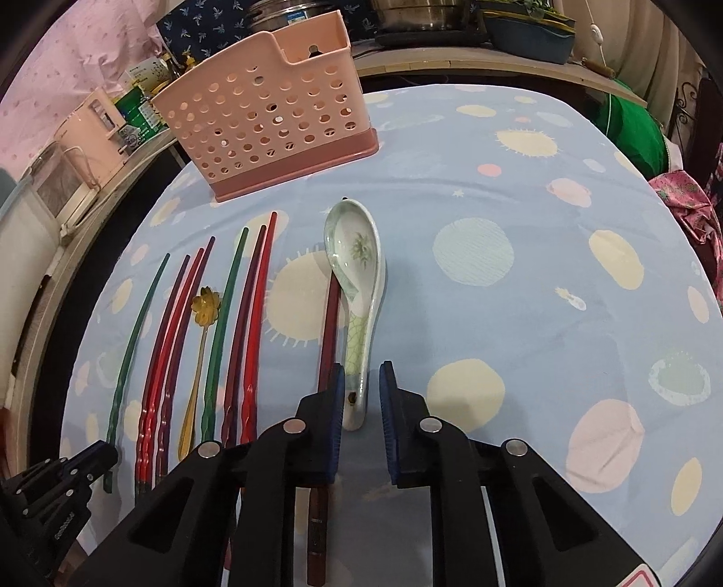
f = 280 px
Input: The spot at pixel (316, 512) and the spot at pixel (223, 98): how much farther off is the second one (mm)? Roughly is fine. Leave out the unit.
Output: 67
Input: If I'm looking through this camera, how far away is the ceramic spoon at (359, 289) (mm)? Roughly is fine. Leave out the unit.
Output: 149
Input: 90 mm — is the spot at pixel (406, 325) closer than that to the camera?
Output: no
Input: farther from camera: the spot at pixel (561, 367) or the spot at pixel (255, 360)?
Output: spot at pixel (255, 360)
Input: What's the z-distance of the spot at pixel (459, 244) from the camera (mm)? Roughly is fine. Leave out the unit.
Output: 153
